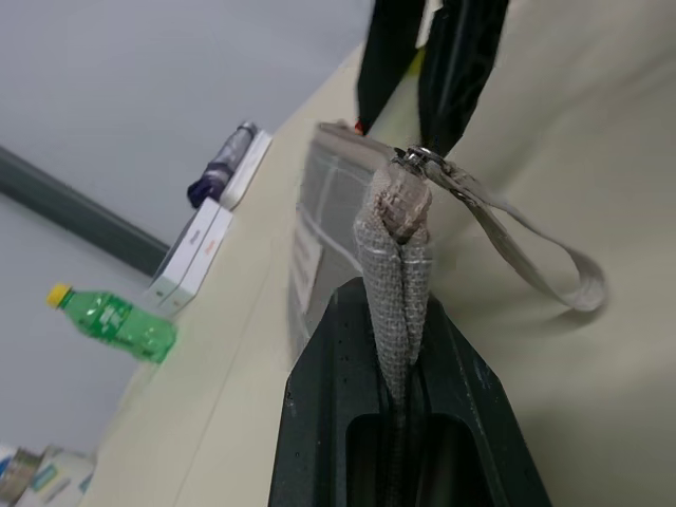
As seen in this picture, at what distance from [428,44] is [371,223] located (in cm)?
9.1

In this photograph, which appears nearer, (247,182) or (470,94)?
(470,94)

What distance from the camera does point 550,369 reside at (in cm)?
11.8

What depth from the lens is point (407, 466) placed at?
0.06 m

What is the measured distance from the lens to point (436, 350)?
66mm

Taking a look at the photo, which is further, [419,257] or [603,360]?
[603,360]

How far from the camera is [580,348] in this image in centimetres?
11.5

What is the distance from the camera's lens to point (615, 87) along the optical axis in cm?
16.3

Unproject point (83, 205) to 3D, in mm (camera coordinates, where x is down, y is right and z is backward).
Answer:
(-106, -528, -859)

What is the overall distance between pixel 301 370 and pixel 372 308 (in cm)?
1.5

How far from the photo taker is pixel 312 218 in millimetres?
168

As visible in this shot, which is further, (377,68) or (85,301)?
(85,301)

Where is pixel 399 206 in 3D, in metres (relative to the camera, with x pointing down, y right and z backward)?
(-0.008, 0.010, -0.065)

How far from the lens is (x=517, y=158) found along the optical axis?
7.40 inches

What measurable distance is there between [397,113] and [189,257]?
497 mm

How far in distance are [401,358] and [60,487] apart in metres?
0.57

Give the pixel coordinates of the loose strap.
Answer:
(529, 238)

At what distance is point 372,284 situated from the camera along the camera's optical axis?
65 mm
